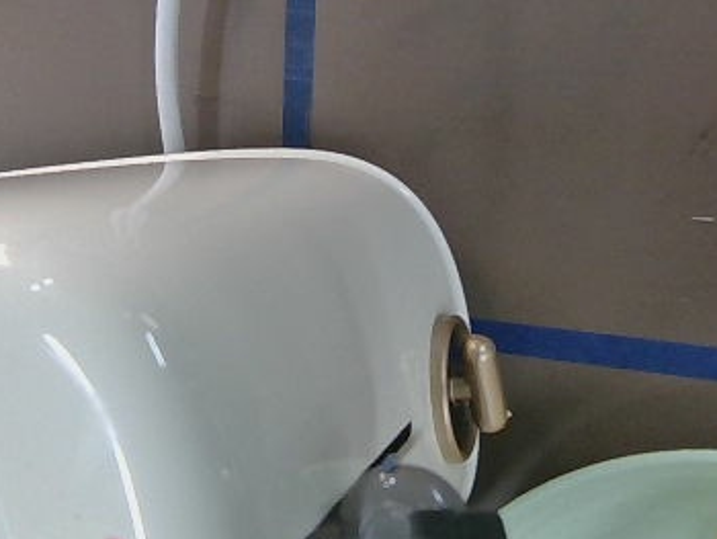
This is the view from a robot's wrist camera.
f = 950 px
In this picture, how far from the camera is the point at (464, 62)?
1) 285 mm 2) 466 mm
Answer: 1
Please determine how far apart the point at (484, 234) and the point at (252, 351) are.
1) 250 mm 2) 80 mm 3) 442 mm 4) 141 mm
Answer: 4
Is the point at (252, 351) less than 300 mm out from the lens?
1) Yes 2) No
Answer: 1
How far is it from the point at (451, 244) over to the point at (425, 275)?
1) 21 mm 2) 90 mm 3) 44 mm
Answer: 3
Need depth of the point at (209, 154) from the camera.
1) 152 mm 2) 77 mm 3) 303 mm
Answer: 3
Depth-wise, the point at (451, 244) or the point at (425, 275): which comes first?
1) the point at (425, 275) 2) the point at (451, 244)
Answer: 1
